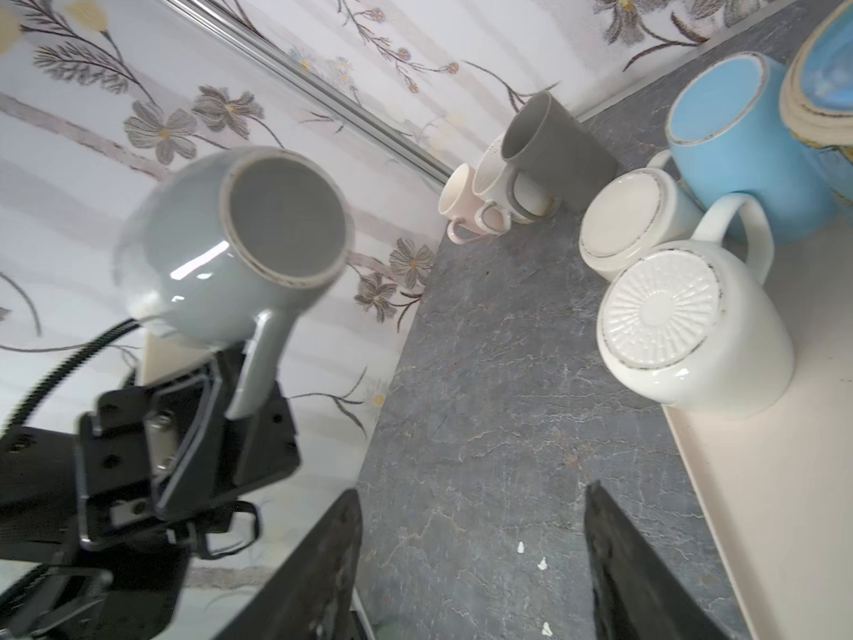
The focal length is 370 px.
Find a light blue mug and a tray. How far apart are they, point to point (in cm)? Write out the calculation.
Light blue mug: pixel (734, 147), depth ≈ 21.4 cm
Tray: pixel (840, 485), depth ≈ 19.3 cm
Gap in the image plane ≈ 17.7 cm
Depth gap = 21.4 - 19.3 = 2.1 cm
Distance = sqrt(gap in the image plane^2 + depth gap^2) = sqrt(17.7^2 + 2.1^2) = 17.8 cm
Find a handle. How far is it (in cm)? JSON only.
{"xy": [719, 216], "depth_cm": 21.9}
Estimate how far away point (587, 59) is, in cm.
50.3
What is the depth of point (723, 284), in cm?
19.2
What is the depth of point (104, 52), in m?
0.575
